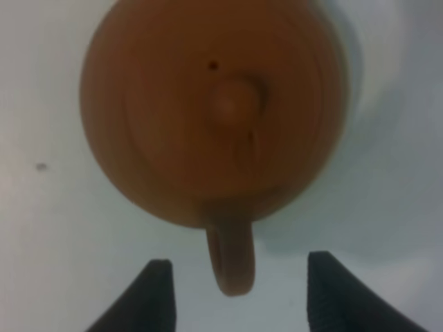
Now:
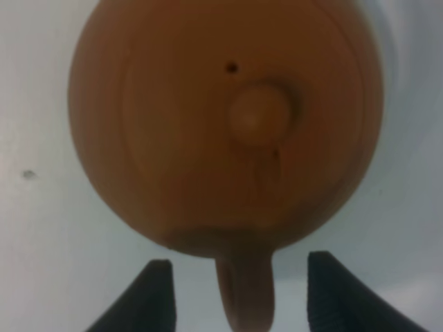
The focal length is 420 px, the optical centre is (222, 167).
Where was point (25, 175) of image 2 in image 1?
[38, 167]
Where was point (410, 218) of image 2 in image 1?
[382, 199]
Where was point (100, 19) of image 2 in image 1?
[103, 26]
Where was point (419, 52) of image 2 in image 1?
[383, 50]
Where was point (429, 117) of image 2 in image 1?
[395, 108]
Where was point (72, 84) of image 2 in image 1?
[80, 84]
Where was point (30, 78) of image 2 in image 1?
[44, 79]
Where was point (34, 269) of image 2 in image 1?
[46, 251]
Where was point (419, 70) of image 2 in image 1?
[384, 67]
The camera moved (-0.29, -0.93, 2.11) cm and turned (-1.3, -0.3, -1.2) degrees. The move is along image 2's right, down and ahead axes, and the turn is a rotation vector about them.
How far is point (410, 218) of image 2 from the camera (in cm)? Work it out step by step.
In image 1: (382, 199)
Lens distortion: small
Corrected for the turn = (382, 199) rotated by (1.3, 0.3, 1.2) degrees = (384, 193)
Shift in x = 384 − 410 = -26 px
Pixels from centre = 384 − 222 = 162 px
Depth = (focal length × move right − pixels from centre × move ahead) / shift = (420 × (-0.29) − 162 × 2.11) / (-26) = (-121.8 − 341.82) / (-26) = -463.62 / (-26) = 17.8 cm
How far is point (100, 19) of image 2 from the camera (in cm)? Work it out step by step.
In image 1: (103, 26)
Lens distortion: small
Corrected for the turn = (103, 26) rotated by (1.3, 0.3, 1.2) degrees = (108, 13)
Shift in x = 108 − 100 = 8 px, too small to triangulate
Depth by eye ≈ 14.2 cm
